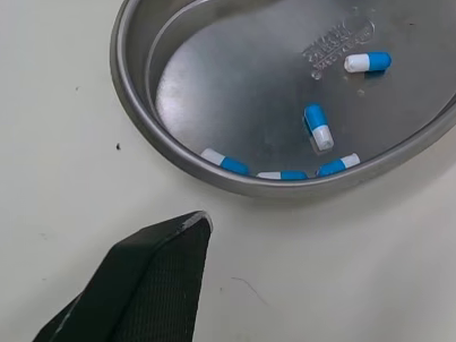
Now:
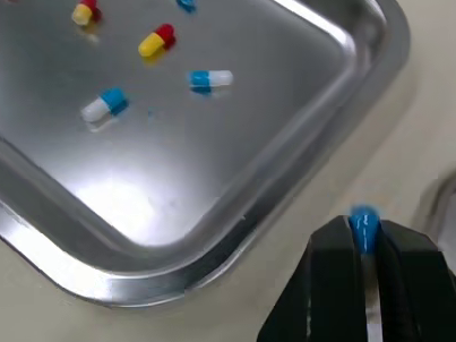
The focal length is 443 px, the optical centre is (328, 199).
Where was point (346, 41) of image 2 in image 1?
out of view
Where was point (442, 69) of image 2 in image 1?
out of view
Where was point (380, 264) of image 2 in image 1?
on the gripper
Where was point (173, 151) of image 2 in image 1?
out of view
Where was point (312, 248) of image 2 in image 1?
on the gripper
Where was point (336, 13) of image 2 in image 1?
out of view
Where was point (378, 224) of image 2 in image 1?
on the gripper
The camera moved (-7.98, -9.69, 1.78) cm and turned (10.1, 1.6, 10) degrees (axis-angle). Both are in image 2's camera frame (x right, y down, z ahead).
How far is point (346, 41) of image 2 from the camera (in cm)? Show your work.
Same point in image 1: out of view, so can't triangulate
Depth by eye ≈ 24.5 cm
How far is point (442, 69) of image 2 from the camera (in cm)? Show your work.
Same point in image 1: out of view, so can't triangulate
Depth by eye ≈ 24.3 cm
